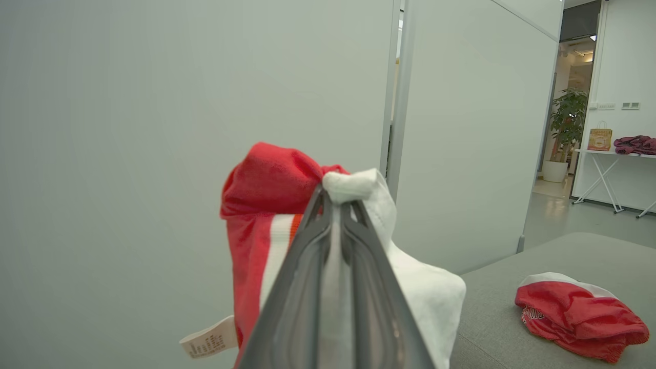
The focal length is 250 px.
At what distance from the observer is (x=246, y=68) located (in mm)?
520

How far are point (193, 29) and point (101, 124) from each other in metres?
0.24

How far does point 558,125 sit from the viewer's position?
12.434 ft

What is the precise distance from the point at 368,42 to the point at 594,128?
3.94 m

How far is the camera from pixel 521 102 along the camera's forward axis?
1.01 m

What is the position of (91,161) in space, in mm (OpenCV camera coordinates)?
(-419, -24, 424)

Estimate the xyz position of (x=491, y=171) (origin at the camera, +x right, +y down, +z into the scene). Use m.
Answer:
(0.677, -0.017, 1.021)

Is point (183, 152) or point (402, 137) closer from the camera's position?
point (183, 152)

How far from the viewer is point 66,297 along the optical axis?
44.2cm

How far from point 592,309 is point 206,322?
76.9 cm

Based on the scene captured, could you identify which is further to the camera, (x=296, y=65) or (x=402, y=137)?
(x=402, y=137)

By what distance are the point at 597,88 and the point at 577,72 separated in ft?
2.96

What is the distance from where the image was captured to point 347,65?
25.24 inches

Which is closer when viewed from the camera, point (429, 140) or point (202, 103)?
point (202, 103)

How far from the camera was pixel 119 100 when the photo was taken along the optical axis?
0.43 m

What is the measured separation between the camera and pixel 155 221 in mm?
494

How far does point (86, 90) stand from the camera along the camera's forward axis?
400mm
